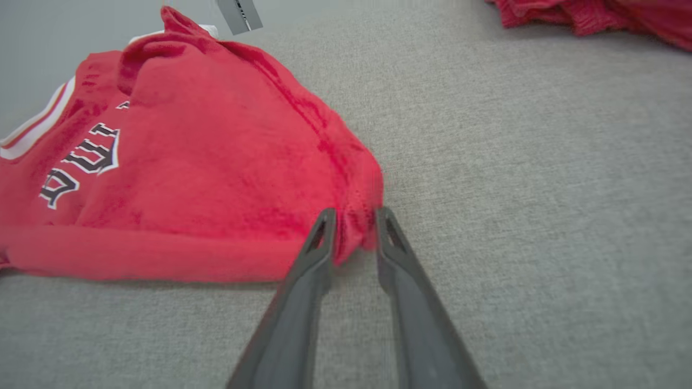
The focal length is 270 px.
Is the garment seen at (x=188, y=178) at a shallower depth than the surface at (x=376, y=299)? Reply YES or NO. NO
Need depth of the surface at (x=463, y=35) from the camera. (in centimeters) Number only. 21.0
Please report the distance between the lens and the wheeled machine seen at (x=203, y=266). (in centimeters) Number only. not in the image
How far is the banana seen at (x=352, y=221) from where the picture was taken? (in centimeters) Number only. not visible
